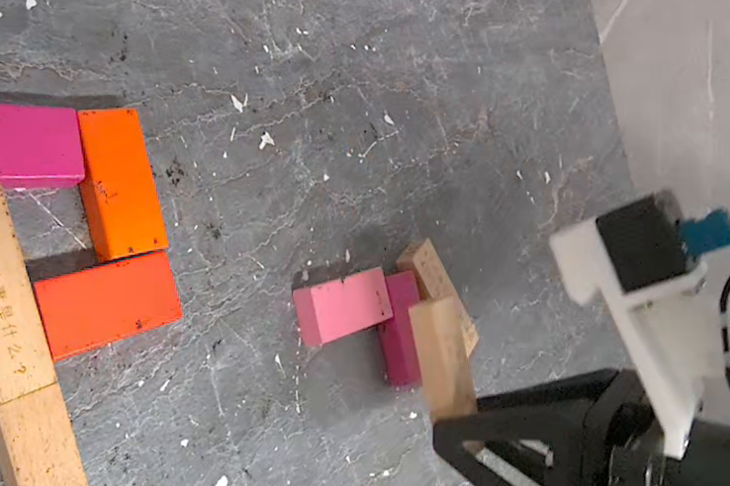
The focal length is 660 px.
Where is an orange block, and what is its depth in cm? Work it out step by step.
Pixel: (120, 183)
Edges: (103, 111), (133, 254)
Span in pixels = sqrt((133 - 103)**2 + (254 - 111)**2) = 146 px
Actual span ~ 5.9 cm
Depth = focal length * actual span / span in pixels = 660 * 5.9 / 146 = 26.7 cm
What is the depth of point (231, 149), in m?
0.345
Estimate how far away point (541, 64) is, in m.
0.603
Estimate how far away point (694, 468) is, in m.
0.256
